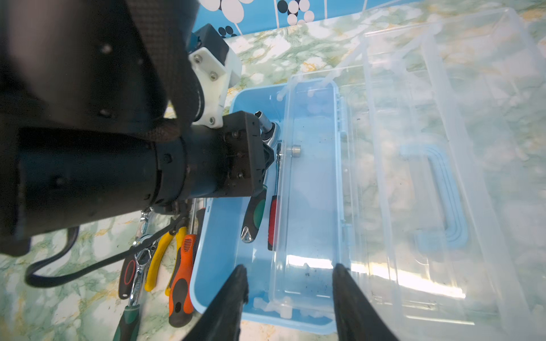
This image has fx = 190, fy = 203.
Let me know the depth of the blue handle at [443, 195]. Round it. Tell me briefly.
Approximately 0.24 metres.
Are the camera and the orange-black screwdriver at [181, 271] separated by more than 0.4 metres?
no
is the surface at [326, 328] further away than 0.095 metres from cam
yes
Could you estimate how far the surface at [364, 239] is from the camera? Round it. Tell me briefly.
That's 0.24 metres.
Any idea how far the orange-black screwdriver at [181, 271] is from the blue handle at [443, 195]? Round it. Tell me briefly.
About 0.35 metres apart.
camera to the green-handled ratchet wrench at [254, 215] distance pls
Round it. Tell me briefly.
Looks like 0.23 metres.
